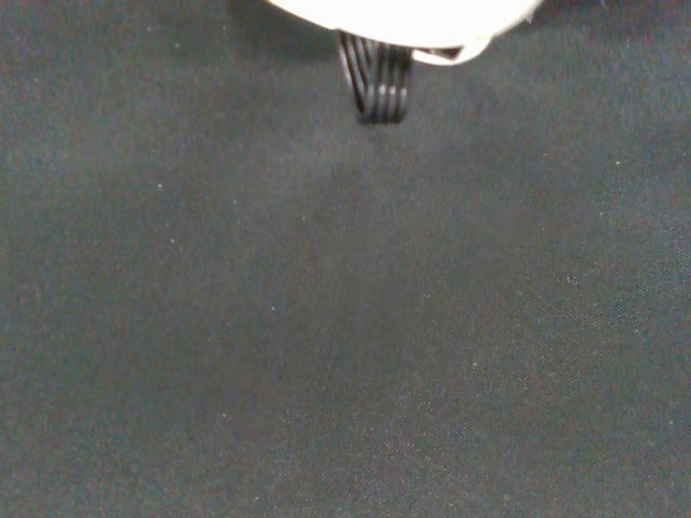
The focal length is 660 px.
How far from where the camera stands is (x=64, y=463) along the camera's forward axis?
185 millimetres

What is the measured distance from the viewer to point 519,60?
22.0 centimetres

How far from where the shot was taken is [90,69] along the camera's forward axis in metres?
0.22

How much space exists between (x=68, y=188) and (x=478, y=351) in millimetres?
135

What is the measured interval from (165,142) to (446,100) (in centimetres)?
9.2

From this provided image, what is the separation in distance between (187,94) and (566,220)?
0.13 metres

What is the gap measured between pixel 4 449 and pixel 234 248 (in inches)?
3.34

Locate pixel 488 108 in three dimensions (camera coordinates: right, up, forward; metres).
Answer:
(0.046, 0.050, 0.216)

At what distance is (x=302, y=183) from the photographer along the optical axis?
0.21m

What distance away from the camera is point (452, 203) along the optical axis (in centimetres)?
20.7

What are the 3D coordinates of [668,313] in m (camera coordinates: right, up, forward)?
(0.095, -0.016, 0.199)

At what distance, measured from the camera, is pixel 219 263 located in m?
0.20

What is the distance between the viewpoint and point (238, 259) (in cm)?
20.1

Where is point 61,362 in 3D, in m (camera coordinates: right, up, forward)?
(-0.083, -0.030, 0.192)

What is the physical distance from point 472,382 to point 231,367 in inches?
2.76

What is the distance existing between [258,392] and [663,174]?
0.469ft

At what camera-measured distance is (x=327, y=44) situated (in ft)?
0.72

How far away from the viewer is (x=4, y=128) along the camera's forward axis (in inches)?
8.34
